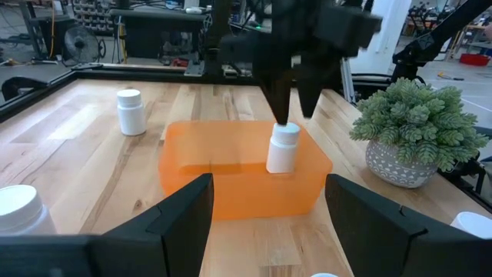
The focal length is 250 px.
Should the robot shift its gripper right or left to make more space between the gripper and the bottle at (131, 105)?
right

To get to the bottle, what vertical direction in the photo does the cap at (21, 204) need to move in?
up

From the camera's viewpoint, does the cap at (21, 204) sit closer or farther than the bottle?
closer

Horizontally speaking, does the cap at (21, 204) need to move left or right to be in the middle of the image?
right

